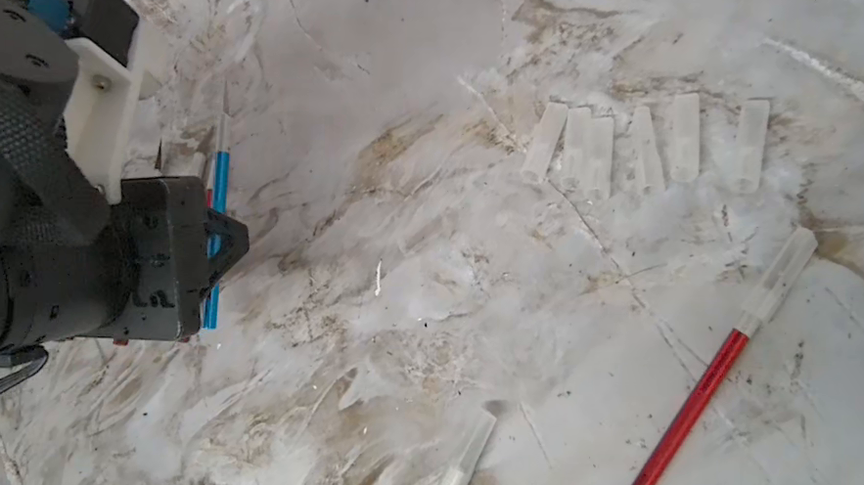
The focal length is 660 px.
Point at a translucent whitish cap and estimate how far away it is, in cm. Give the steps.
Position in the image: (801, 242)
Endpoints: (742, 332), (810, 232)
Apparent span = sqrt((810 - 742)^2 + (332 - 232)^2) = 121 px
Real span: about 4.7 cm
Depth = focal length * real span / apparent span = 660 * 4.7 / 121 = 25.6 cm
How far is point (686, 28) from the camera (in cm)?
33.0
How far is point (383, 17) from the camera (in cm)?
41.6
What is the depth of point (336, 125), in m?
0.406
